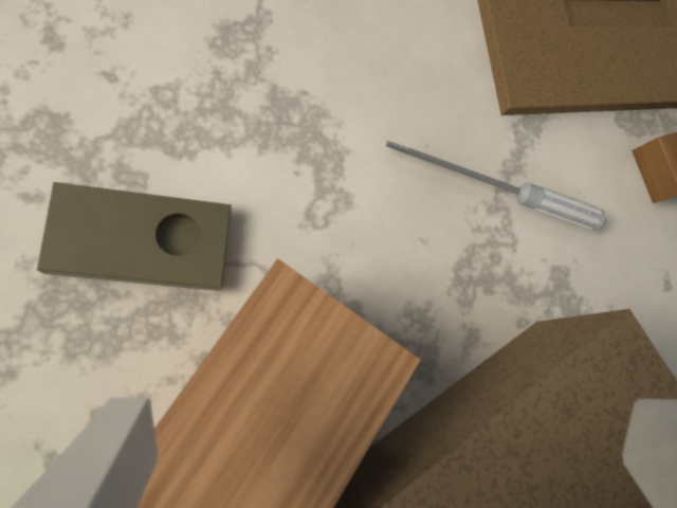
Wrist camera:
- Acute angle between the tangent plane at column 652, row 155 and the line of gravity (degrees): 0
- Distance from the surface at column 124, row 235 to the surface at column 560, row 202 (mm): 187
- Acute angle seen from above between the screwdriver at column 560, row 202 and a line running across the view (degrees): 15
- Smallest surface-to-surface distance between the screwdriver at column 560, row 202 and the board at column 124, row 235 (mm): 73
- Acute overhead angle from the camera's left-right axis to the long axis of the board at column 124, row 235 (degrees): 4
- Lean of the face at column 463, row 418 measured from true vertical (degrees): 0
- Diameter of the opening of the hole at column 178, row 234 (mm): 17
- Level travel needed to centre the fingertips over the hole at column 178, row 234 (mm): 77
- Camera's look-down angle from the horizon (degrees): 73
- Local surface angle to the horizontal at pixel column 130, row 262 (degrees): 0
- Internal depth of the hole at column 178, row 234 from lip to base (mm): 6
